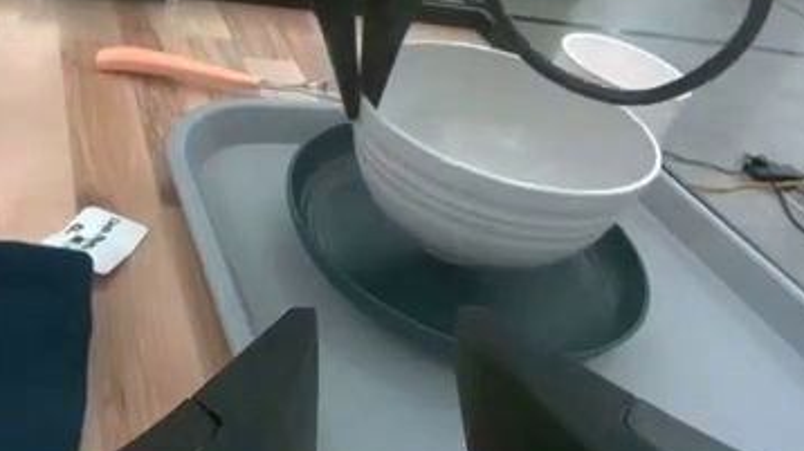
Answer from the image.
[request] Is the gripper lined up with the white bowl at (x=508, y=158) to within 2 inches?
A. Yes
B. No
[reply] B
[request] how far in front of the tool tip is the white bowl at (x=508, y=158), along the approach
A. 22.2 inches
B. 6.0 inches
C. 11.6 inches
[reply] C
